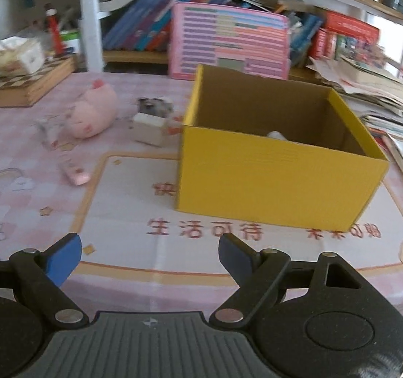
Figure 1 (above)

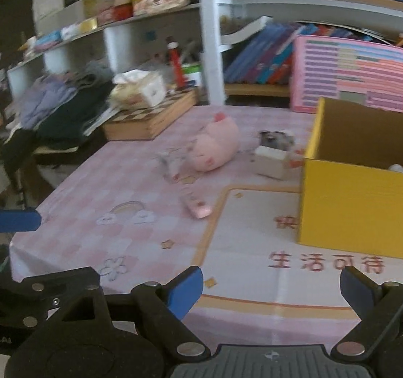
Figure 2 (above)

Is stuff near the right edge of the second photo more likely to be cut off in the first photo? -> no
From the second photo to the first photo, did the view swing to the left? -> no
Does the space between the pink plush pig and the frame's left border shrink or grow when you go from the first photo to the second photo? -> grow
